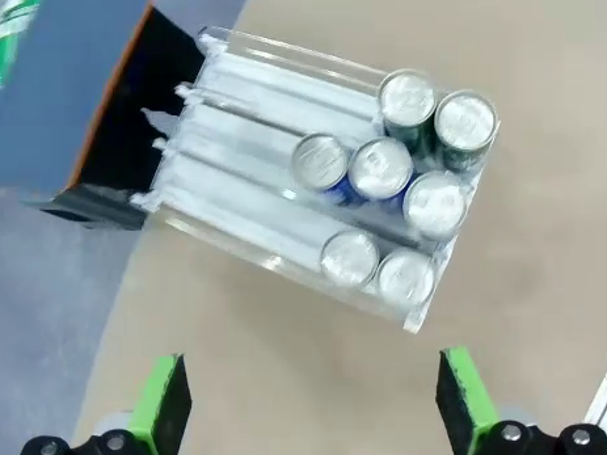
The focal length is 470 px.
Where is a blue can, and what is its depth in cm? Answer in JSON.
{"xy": [319, 156], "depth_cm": 40.5}
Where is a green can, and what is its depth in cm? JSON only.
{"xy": [407, 97], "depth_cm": 38.8}
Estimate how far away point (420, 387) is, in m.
0.494
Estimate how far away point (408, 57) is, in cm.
53.5
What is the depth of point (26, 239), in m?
1.776
